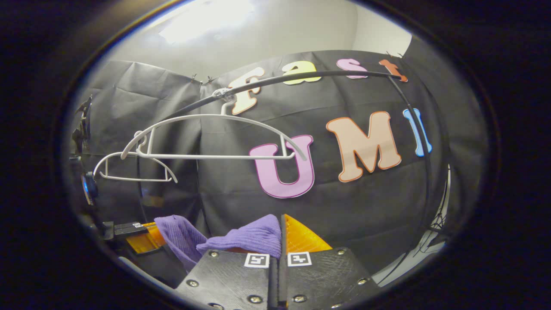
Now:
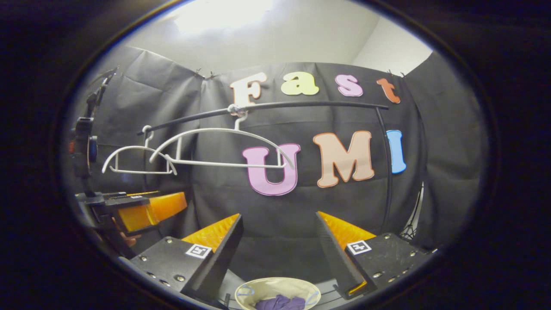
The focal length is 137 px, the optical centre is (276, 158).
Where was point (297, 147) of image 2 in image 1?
[309, 138]
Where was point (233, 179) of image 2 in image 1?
[242, 183]
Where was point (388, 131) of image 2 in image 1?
[405, 111]
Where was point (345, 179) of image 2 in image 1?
[370, 169]
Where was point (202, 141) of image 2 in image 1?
[205, 145]
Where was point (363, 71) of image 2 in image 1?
[363, 54]
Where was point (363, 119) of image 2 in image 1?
[377, 100]
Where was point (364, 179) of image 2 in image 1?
[392, 166]
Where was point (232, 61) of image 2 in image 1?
[228, 64]
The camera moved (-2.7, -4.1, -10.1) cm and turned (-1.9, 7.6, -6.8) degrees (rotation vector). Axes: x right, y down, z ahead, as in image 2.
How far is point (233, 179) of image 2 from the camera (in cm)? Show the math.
In image 1: (242, 183)
Lens distortion: small
With the camera's turn undone = (242, 183) rotated by (1.9, -7.6, 6.8) degrees = (220, 174)
Shift in x = 220 - 233 = -13 px
Pixels from centre = 220 - 276 = -56 px
Depth = (focal length * move right - pixels from centre * move ahead) / shift = (137 * (-2.7) - (-56) * (-10.1)) / (-13) = (-369.9 - 565.6) / (-13) = -935.5 / (-13) = 72.0 cm
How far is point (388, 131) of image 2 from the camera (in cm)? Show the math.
In image 1: (405, 111)
Lens distortion: too large to triangulate
Depth by eye ≈ 63.8 cm
